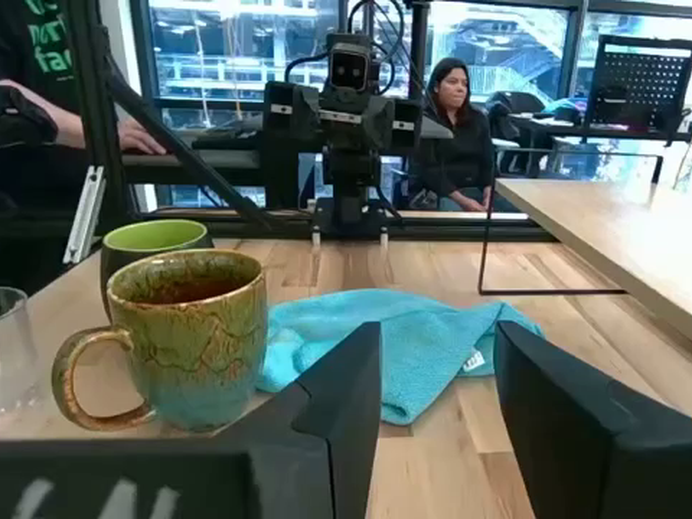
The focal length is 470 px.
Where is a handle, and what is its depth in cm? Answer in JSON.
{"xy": [136, 417], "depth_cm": 29.5}
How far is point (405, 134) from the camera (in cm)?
57.8
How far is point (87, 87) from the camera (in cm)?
63.8
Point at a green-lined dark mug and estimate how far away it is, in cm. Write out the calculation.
Location: (142, 240)
Edges: (101, 277), (191, 220)
Apparent span = √((191 − 101)² + (277 − 220)²) = 107 px
True span ≈ 9.4 cm
Distance = focal length × true span ÷ apparent span = 470 × 9.4 ÷ 107 = 41.3 cm
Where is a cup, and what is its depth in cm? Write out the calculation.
Location: (162, 317)
Edges: (67, 340), (264, 340)
Apparent span = 264 − 67 = 197 px
True span ≈ 11.8 cm
Distance = focal length × true span ÷ apparent span = 470 × 11.8 ÷ 197 = 28.2 cm
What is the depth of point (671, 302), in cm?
24.9
